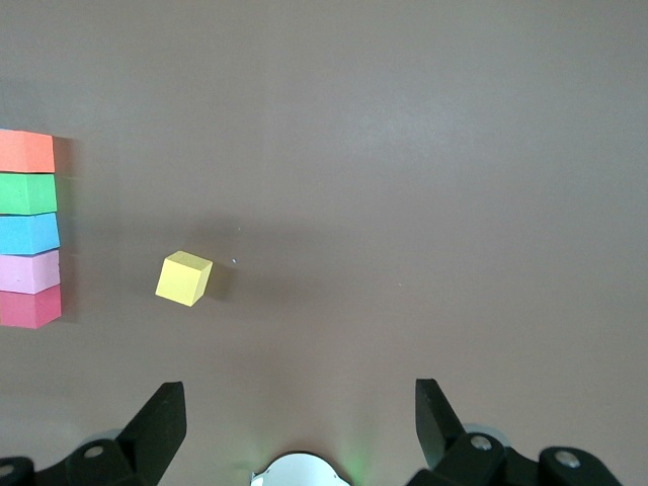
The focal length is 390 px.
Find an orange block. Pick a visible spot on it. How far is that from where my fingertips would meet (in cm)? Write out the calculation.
Where the fingertips would meet: pixel (300, 387), depth ≈ 16.4 cm
Orange block: pixel (25, 151), depth ≈ 58.1 cm
Ahead = object depth - fingertip depth = 58.1 - 16.4 = 41.7 cm
Right of the fingertips ≈ -43.9 cm
Down from the fingertips ≈ -19.9 cm
Total distance = sqrt(ahead^2 + right^2 + down^2) = sqrt(41.7^2 + (-43.9)^2 + (-19.9)^2) = 63.7 cm
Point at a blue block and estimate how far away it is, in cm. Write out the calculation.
Location: (25, 235)
Edge pixels: (27, 216), (30, 254)
Apparent size = sqrt((30 - 27)^2 + (254 - 216)^2) = 38 px
Actual size ≈ 6.0 cm
Distance from the camera = focal length * actual size / apparent size = 390 * 6.0 / 38 = 61.6 cm
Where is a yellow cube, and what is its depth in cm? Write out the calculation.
Location: (185, 272)
Edge pixels: (176, 301), (191, 255)
Apparent size = sqrt((191 - 176)^2 + (301 - 255)^2) = 48 px
Actual size ≈ 7.7 cm
Distance from the camera = focal length * actual size / apparent size = 390 * 7.7 / 48 = 62.6 cm
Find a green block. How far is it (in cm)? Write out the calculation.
Location: (27, 194)
Edge pixels: (28, 174), (28, 214)
Apparent size = 214 - 174 = 40 px
Actual size ≈ 6.0 cm
Distance from the camera = focal length * actual size / apparent size = 390 * 6.0 / 40 = 58.5 cm
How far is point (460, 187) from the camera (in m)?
0.62
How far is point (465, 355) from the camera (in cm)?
67.8
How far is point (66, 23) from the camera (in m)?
0.59
